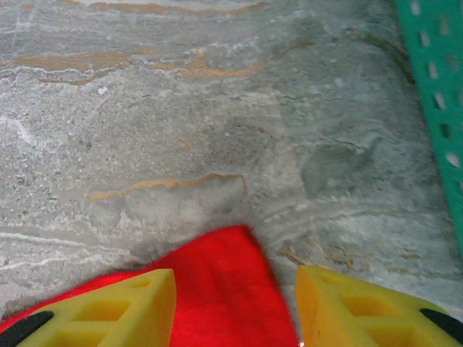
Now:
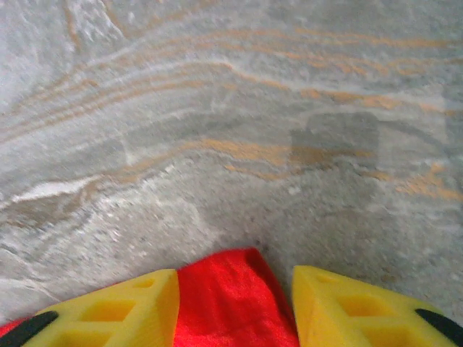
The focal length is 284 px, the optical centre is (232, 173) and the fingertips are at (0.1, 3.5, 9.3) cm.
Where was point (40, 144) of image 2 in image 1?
out of view
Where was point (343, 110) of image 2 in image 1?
[128, 18]
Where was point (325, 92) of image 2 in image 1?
[112, 4]
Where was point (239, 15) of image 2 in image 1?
out of view
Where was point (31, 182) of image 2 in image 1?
out of view
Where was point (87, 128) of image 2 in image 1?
out of view
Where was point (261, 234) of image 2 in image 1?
[83, 134]
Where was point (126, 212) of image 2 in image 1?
out of view
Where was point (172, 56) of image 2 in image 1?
out of view
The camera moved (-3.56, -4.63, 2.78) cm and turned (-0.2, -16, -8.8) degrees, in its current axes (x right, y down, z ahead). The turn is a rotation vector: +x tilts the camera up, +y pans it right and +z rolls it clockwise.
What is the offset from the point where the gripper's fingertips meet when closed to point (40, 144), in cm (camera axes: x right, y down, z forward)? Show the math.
Same point in image 1: out of view, so can't triangulate
Depth ≈ 13.3 cm
Right of the camera = (x - centre x) * depth / focal length = (40 - 232) * 13.3 / 284 = -9.0 cm
Down from the camera = (y - centre y) * depth / focal length = (144 - 173) * 13.3 / 284 = -1.4 cm
Offset = (right, down, depth) - fingertips = (-9.0, -1.4, 13.3) - (0.1, 3.5, 9.3) = (-9.1, -4.9, 4.0) cm
Would the fingertips close on that exact spot? no
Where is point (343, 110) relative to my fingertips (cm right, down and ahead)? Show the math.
Same point in image 1: (128, 18)
Lens distortion: small
Without the rotation = (128, 18) rotated by (0.2, 16, 8.8) degrees = (234, 17)
Shift in x = 234 - 343 = -109 px
Pixels from centre = 234 - 232 = 2 px
Depth = (focal length * move right - pixels from centre * move ahead) / shift = (284 * (-3.56) - 2 * 2.78) / (-109) = (-1011.04 - 5.56) / (-109) = -1016.6 / (-109) = 9.3 cm
Right of the camera = (x - centre x) * depth / focal length = (343 - 232) * 9.3 / 284 = 3.6 cm
Down from the camera = (y - centre y) * depth / focal length = (110 - 173) * 9.3 / 284 = -2.1 cm
Offset = (right, down, depth) - fingertips = (3.6, -2.1, 9.3) - (0.1, 3.5, 9.3) = (3.5, -5.6, 0.0) cm
Would the fingertips close on that exact spot? no
